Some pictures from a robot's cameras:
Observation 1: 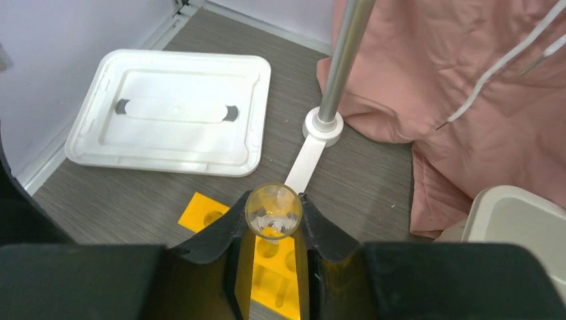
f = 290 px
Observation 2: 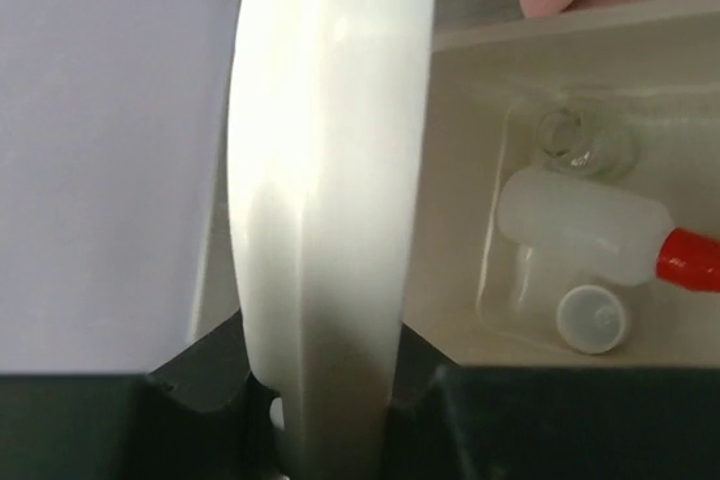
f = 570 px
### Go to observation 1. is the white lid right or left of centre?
left

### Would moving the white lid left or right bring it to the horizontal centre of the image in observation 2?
left

